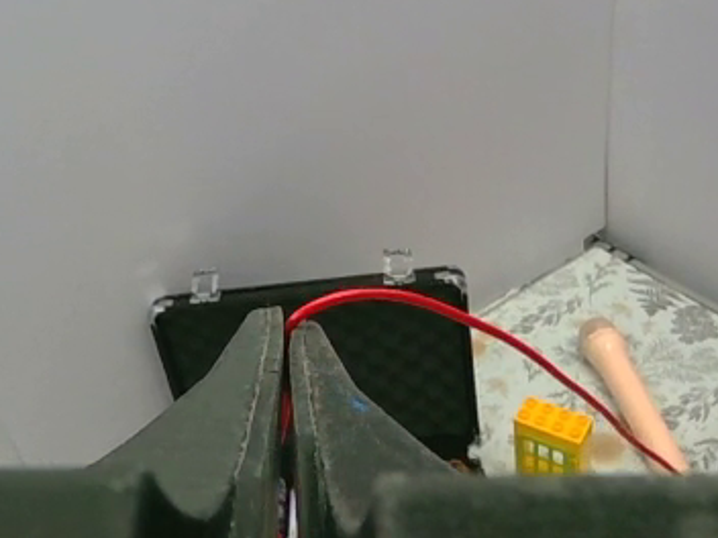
If I'm looking through this camera, how far away is pixel (x=472, y=109)?
[a] 47.8 cm
[b] 88.5 cm
[c] 25.8 cm
b
what is distance of pixel (x=143, y=227) to the camera
[a] 145.6 cm
[b] 71.8 cm
b
I need the actual distance from pixel (x=170, y=172) to pixel (x=98, y=243), not the on-screen one.
[a] 2.7 cm
[b] 4.9 cm
[c] 9.0 cm
[d] 16.5 cm
c
What's the camera depth reading for pixel (x=413, y=184)?
[a] 88.9 cm
[b] 213.8 cm
[c] 137.9 cm
a
Estimate the distance that separates pixel (x=143, y=227) and pixel (x=360, y=325).
[a] 44.2 cm
[b] 11.2 cm
[c] 22.2 cm
c
What is the depth value of pixel (x=360, y=325)?
[a] 41.4 cm
[b] 76.8 cm
b
So how far is pixel (x=472, y=109) from pixel (x=413, y=184)?
[a] 10.5 cm
[b] 1.1 cm
[c] 5.0 cm
[d] 2.4 cm
a
